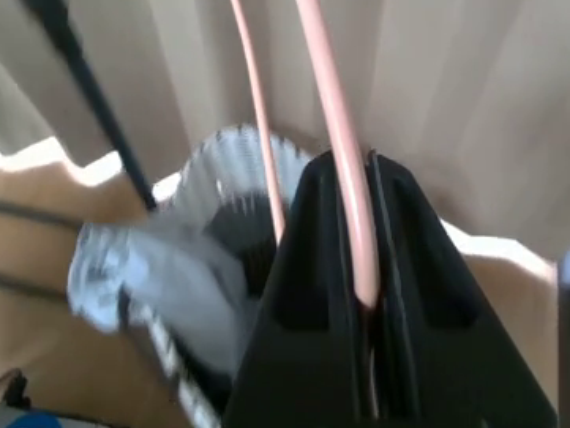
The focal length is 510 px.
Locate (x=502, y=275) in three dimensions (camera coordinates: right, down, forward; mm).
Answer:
(479, 135, 1110)

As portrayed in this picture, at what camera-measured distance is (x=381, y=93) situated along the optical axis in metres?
0.716

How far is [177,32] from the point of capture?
0.716 meters

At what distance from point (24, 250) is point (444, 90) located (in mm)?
956

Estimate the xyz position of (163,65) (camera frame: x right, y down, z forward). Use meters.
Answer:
(-0.190, -0.234, 0.813)

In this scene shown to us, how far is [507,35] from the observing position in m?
0.569

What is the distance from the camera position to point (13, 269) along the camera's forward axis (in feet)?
3.772

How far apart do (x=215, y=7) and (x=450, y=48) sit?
11.72 inches

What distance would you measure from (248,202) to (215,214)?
0.059 metres

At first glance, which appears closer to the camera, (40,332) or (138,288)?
(138,288)

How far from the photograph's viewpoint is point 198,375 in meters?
0.683

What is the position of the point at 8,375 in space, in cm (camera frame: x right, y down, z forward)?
(-54.6, 31.8, 106.2)

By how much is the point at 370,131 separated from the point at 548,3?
0.340 m

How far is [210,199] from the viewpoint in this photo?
812 millimetres

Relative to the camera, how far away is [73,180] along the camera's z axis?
1.227m

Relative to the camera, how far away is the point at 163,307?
608 millimetres

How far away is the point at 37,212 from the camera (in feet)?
3.922

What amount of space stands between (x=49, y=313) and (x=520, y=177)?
959 millimetres

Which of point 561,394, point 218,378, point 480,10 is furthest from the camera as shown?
point 561,394

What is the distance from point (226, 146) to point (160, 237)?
0.194 metres

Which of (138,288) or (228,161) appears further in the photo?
(228,161)

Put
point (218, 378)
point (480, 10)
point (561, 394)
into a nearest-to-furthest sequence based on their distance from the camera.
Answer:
point (480, 10) → point (218, 378) → point (561, 394)
